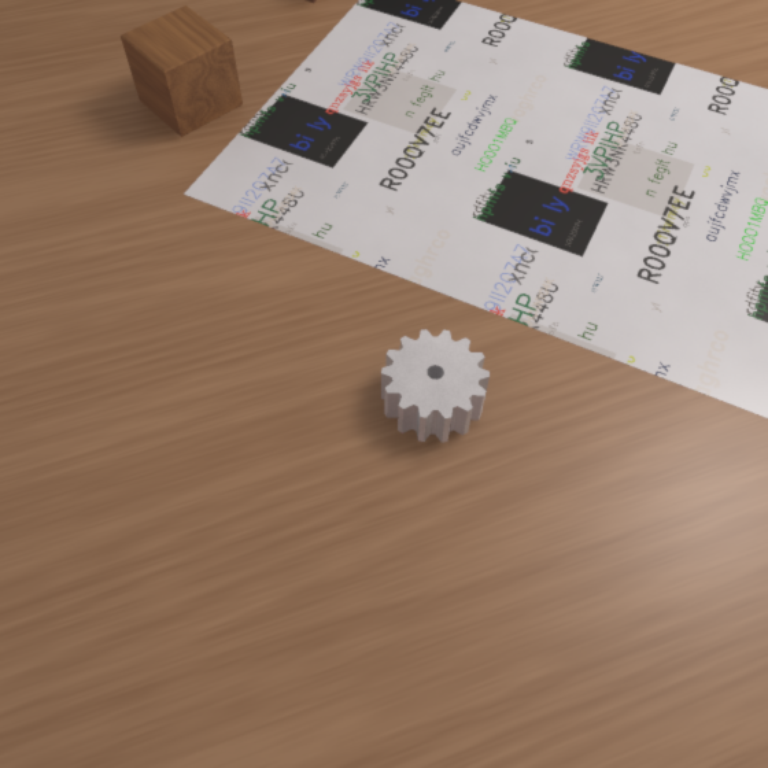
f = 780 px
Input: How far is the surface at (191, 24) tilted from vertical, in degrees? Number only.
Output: 90
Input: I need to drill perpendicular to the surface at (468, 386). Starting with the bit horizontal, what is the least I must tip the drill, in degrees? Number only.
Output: 90
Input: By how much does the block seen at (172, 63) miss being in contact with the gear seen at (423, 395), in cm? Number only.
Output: 17.8
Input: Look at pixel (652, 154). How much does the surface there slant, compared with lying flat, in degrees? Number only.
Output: 0
